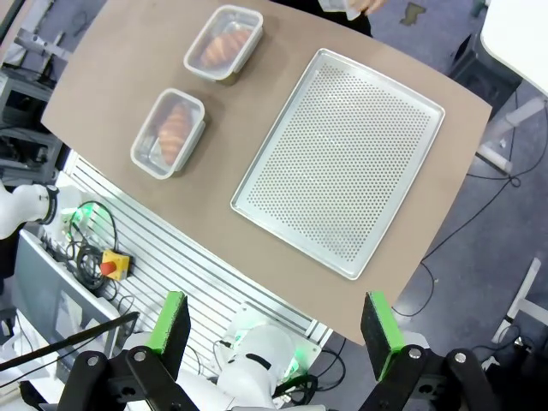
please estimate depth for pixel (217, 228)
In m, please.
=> That's 0.671 m.
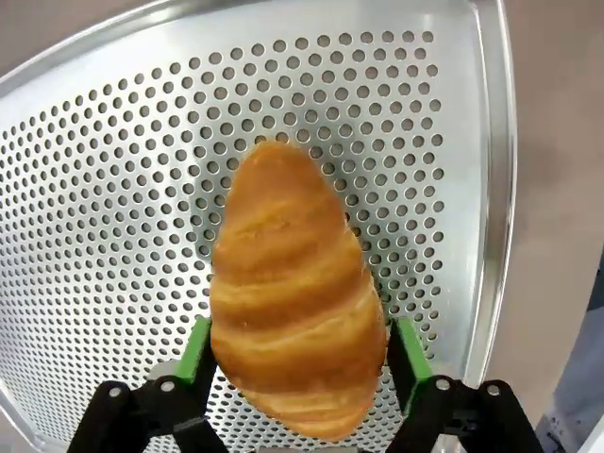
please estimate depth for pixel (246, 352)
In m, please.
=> That's 0.104 m.
